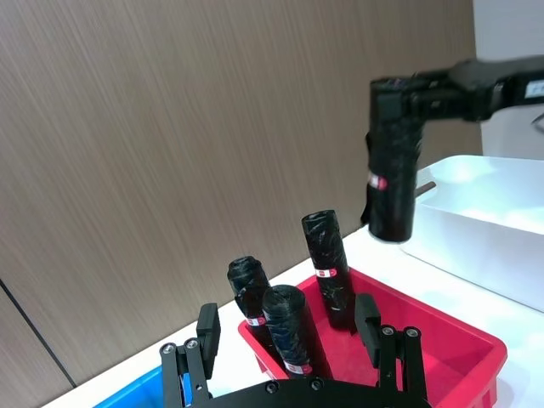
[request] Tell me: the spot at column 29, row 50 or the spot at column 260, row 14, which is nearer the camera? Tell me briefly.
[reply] The spot at column 29, row 50 is closer to the camera.
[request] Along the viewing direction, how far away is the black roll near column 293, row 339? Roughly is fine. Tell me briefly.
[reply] Maybe 30 cm.
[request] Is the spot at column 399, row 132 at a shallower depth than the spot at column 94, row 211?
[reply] Yes.
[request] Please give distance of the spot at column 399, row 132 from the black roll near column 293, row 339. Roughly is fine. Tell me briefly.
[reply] Close to 20 cm.
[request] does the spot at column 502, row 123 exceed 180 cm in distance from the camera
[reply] No.
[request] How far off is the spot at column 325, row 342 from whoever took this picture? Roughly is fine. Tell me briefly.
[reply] Roughly 45 cm from the viewpoint.
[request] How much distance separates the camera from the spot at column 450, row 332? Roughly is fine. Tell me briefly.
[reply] That's 34 cm.
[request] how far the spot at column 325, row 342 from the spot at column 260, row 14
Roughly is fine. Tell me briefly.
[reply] About 51 cm apart.
